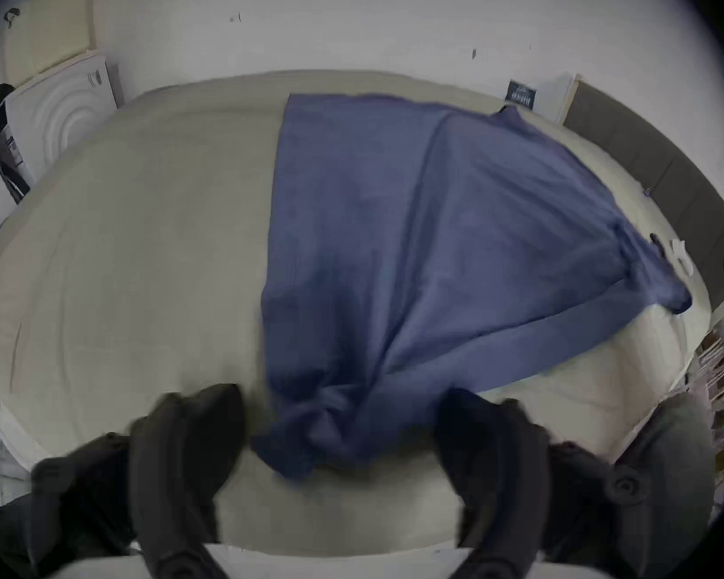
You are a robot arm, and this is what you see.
Can you tell if the spot at x=138, y=315 is more than 7 cm away from the camera?

yep

how far is it the spot at x=452, y=219 to the spot at x=141, y=199
Answer in centimetres.

~31.1 cm

I'd like the distance from the camera to the spot at x=341, y=336. Answer in centimetres.

~13.6 cm

